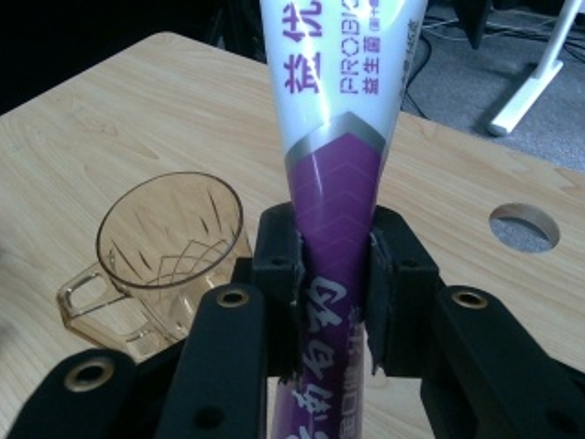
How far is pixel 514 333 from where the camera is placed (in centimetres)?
6.1

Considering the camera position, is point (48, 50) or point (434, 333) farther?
point (48, 50)

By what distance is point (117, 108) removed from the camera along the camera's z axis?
46.2 cm

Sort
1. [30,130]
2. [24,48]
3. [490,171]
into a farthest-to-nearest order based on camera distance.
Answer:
[24,48] → [30,130] → [490,171]

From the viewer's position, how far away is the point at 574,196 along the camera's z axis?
1.061ft

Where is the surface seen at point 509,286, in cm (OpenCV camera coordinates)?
(15.1, 4.7, 27.7)

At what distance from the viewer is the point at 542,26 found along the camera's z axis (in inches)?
62.77

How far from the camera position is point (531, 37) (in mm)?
1570

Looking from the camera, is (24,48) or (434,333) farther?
(24,48)

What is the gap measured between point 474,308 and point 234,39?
57.50 inches

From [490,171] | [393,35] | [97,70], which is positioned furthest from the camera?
[97,70]

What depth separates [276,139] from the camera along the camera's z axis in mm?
401

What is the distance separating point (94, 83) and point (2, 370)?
0.372 m

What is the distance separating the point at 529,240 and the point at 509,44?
1.592 metres

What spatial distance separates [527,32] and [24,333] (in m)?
1.906

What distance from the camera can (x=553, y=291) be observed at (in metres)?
0.272

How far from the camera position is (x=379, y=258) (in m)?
0.080

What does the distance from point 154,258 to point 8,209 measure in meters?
0.212

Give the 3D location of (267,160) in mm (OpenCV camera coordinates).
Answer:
(-24, -57, 383)

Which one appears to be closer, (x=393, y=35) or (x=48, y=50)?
(x=393, y=35)

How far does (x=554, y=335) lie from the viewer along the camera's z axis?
25.3 cm

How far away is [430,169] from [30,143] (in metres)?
0.422

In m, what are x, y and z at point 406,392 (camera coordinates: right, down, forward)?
(0.068, 0.104, 0.238)
